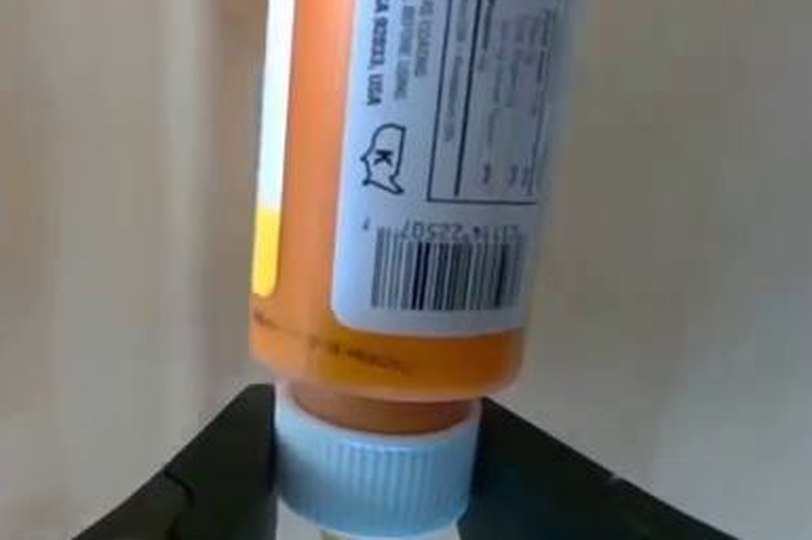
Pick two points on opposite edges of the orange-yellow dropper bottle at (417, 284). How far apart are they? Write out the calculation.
True size ~ 3.2 cm
Endpoints: (253, 275), (526, 291)
Size in pixels = sqrt((526 - 253)**2 + (291 - 275)**2) = 273 px
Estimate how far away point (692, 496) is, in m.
0.131
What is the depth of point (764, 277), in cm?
11.9
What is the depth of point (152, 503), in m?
0.068
